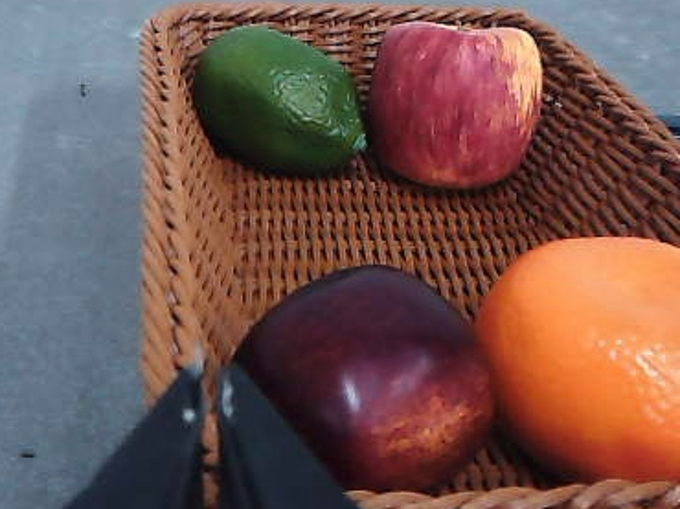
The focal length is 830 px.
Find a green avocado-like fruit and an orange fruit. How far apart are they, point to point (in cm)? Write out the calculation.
Green avocado-like fruit: pixel (274, 100), depth ≈ 34.9 cm
Orange fruit: pixel (638, 362), depth ≈ 20.6 cm
Gap in the image plane ≈ 11.3 cm
Depth gap = 34.9 - 20.6 = 14.3 cm
Distance = sqrt(gap in the image plane^2 + depth gap^2) = sqrt(11.3^2 + 14.3^2) = 18.2 cm
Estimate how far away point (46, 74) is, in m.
0.477
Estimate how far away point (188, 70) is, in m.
0.384
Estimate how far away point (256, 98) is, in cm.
35.2
